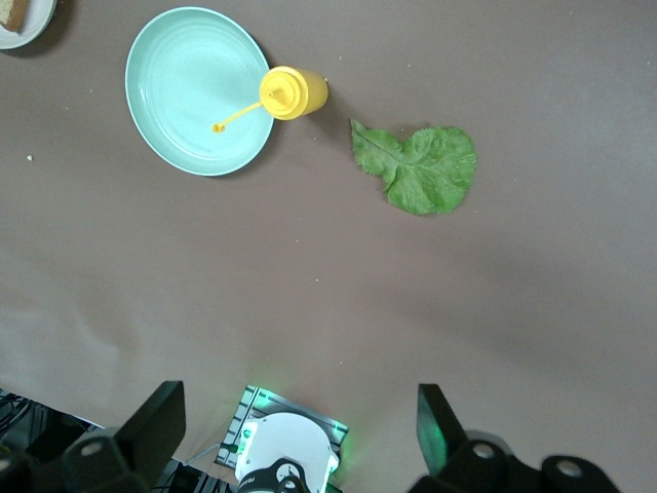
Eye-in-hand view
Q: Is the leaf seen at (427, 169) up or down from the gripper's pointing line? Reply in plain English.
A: To aim directly at the leaf seen at (427, 169), the end effector must shift, in its own frame, up.
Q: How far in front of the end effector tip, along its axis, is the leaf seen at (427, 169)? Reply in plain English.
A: To be level with the leaf seen at (427, 169), the gripper must still advance 35.4 cm.
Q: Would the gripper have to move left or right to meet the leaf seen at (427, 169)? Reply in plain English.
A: In the photo, the leaf seen at (427, 169) is found to the right of the gripper.
